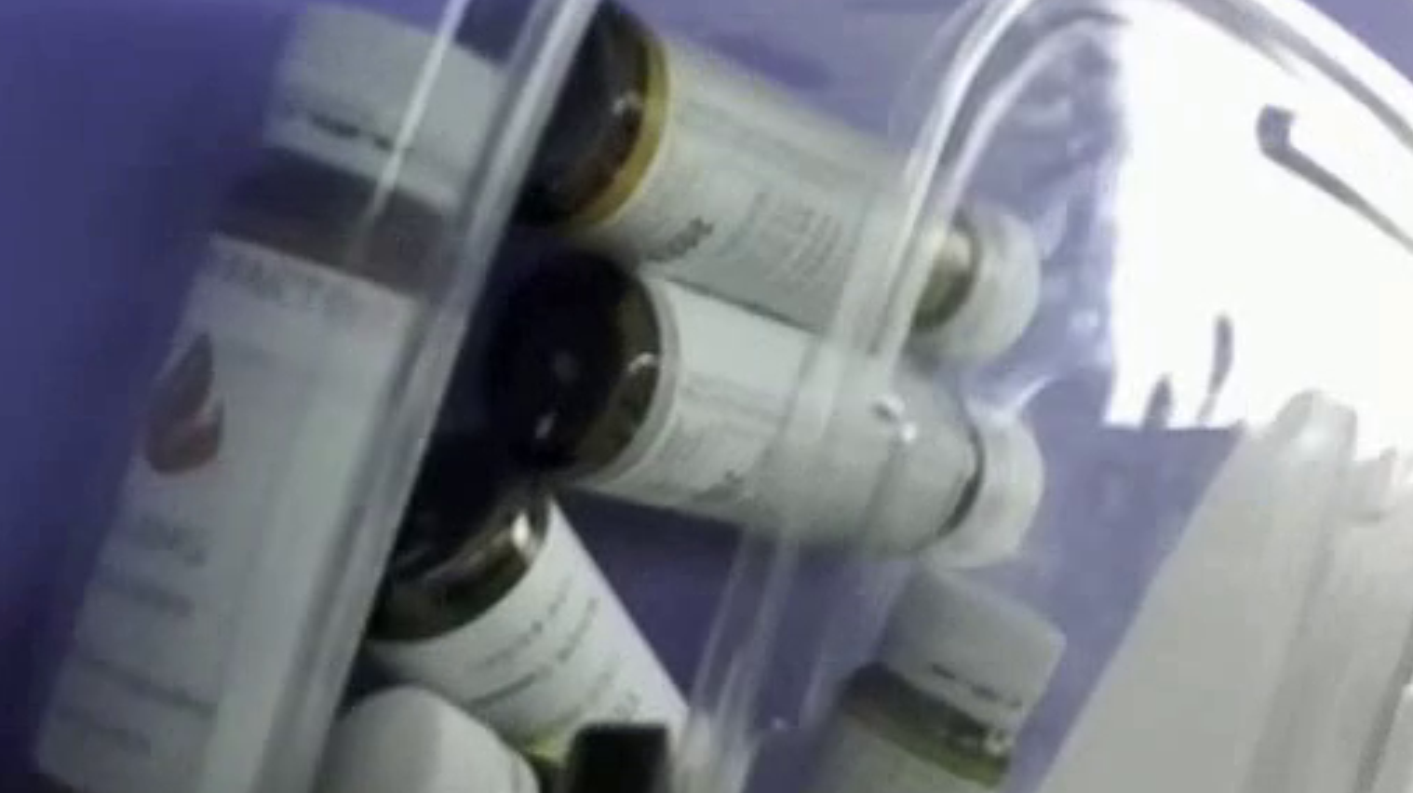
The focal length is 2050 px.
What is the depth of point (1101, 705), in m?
0.321
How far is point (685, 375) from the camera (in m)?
0.218
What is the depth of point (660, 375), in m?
0.215
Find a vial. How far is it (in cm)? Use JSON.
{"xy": [652, 381], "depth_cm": 21.5}
